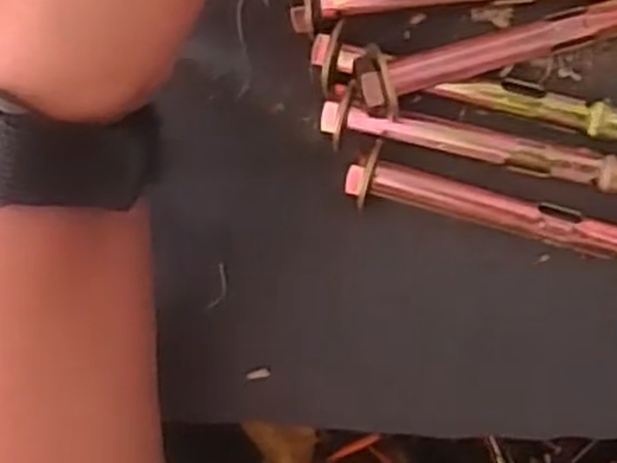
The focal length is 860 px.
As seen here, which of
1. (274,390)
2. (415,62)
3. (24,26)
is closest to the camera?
(24,26)

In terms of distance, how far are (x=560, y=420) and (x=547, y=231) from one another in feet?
0.231

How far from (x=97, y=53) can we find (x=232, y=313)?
122mm

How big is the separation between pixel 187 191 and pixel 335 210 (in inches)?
2.01

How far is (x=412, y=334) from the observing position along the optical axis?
0.296 m

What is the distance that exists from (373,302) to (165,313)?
72mm

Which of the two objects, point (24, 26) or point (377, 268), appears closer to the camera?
point (24, 26)

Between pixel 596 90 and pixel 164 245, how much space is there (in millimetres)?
153

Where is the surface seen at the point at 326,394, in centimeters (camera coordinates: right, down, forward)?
(0.6, 5.7, 30.0)

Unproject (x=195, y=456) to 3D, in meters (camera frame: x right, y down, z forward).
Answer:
(-0.061, 0.123, 0.472)

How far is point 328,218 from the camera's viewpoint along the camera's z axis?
0.297 m

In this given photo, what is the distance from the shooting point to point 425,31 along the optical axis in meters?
0.287

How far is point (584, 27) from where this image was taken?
0.888 ft

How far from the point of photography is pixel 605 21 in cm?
27.1

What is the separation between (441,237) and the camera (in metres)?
0.292

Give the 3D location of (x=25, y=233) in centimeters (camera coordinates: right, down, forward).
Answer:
(-6.9, 0.1, 21.4)

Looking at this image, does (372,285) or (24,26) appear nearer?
(24,26)

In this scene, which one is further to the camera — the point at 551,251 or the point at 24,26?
the point at 551,251

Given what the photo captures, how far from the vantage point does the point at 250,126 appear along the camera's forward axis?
0.988 feet

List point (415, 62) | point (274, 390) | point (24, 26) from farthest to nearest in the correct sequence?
point (274, 390) > point (415, 62) > point (24, 26)

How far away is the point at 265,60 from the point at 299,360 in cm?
10.4

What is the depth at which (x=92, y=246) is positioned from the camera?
0.758 ft

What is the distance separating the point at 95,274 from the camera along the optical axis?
0.769 feet
